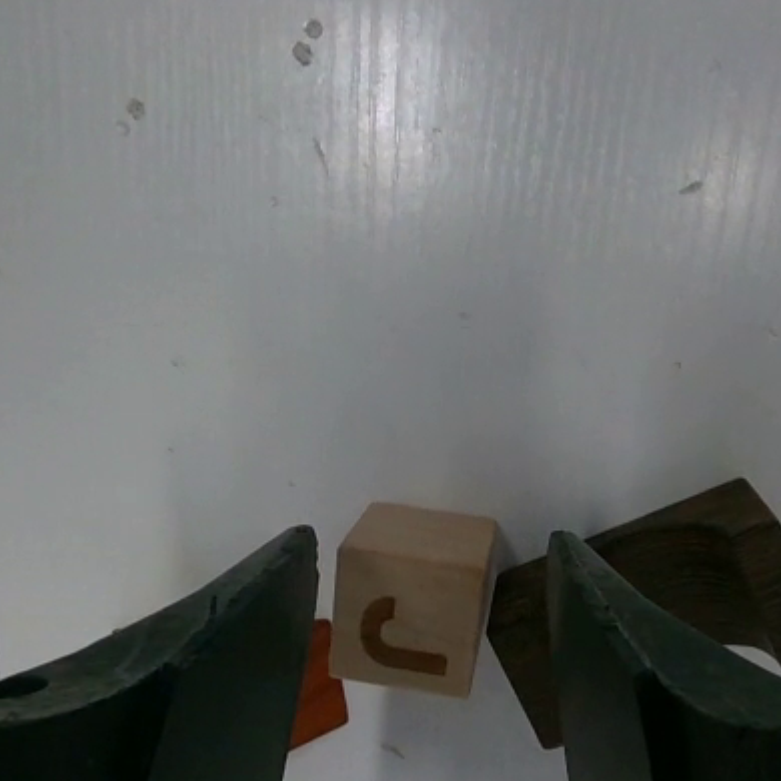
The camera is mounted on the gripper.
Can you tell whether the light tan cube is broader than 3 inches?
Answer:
nope
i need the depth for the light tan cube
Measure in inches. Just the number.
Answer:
6.1
